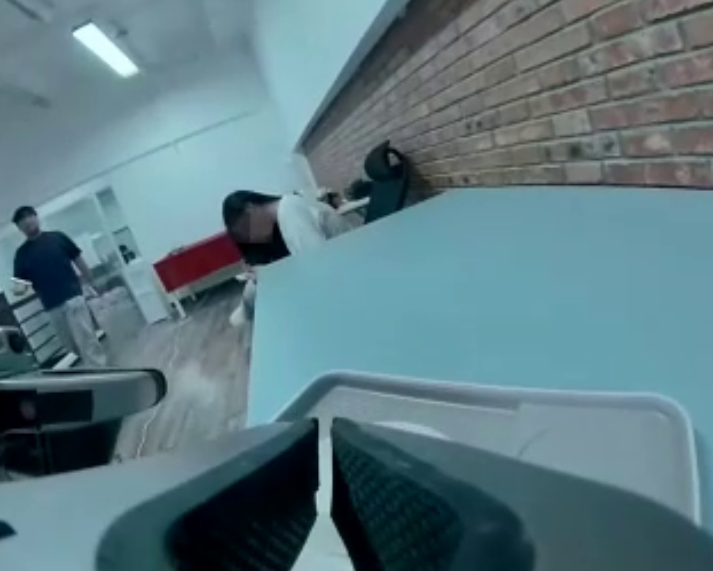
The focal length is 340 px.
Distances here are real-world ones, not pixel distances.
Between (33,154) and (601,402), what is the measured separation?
5.619 metres

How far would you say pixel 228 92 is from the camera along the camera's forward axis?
146.18 inches

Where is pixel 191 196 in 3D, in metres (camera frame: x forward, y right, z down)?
(3.956, -2.068, -1.102)

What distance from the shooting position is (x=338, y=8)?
1.157 meters

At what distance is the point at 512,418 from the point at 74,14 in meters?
3.310

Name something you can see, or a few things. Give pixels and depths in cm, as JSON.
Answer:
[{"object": "table", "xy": [583, 280], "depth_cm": 40.3}, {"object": "tray", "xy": [606, 441], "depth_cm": 19.3}]

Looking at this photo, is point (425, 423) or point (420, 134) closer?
point (425, 423)

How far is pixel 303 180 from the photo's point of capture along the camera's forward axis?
13.858 feet

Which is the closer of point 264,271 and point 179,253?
point 264,271

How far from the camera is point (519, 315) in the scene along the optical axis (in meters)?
0.396

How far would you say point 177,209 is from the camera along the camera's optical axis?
3963 mm

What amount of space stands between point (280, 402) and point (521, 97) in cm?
90.3

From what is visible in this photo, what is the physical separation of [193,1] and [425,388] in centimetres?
393.4

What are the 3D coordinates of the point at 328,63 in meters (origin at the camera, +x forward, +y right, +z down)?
(1.551, -0.128, -1.132)

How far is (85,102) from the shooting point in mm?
3280

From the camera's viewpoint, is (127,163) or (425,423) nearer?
(425,423)

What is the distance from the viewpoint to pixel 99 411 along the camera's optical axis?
0.177 meters

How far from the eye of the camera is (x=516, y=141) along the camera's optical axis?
885mm
